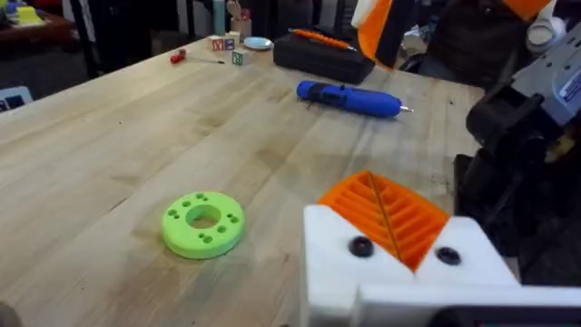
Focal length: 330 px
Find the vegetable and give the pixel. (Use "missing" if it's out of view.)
missing
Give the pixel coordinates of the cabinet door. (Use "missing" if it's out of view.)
missing
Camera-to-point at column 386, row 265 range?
Approximately 10.3 centimeters.
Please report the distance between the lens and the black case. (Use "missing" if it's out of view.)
Approximately 77.1 centimeters.
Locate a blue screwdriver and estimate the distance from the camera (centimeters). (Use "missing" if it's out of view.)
column 349, row 98, 64.0 centimeters
